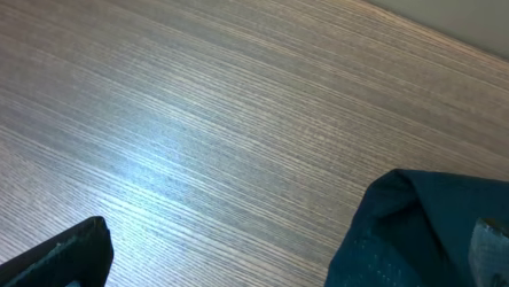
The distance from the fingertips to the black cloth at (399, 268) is 15.7 centimetres.
